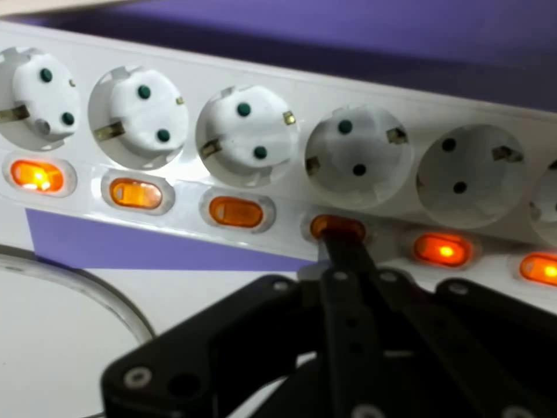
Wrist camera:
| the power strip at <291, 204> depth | 170 millimetres |
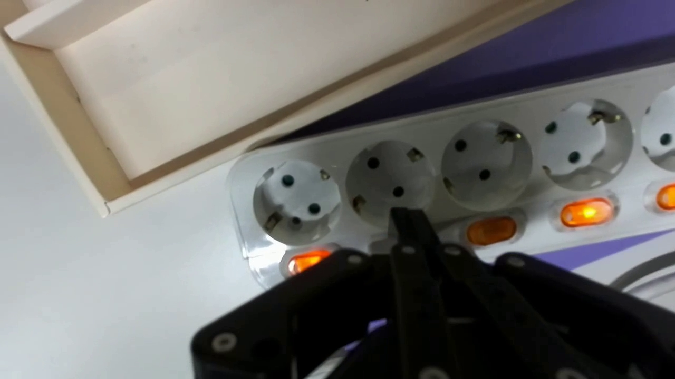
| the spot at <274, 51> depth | 193 millimetres |
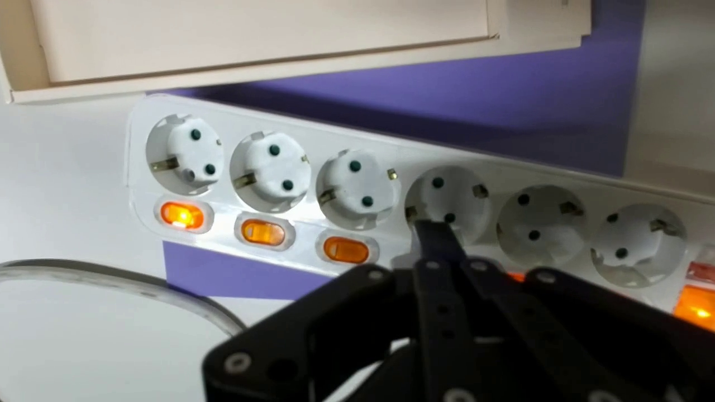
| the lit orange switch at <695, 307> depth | 185 millimetres |
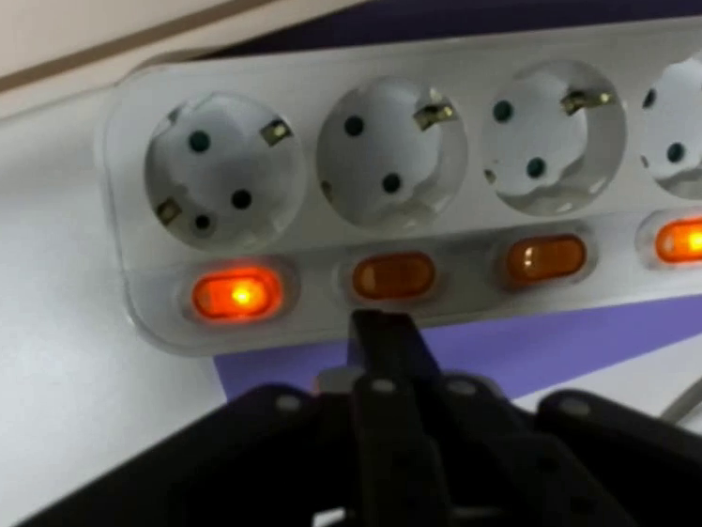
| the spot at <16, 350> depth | 198 millimetres |
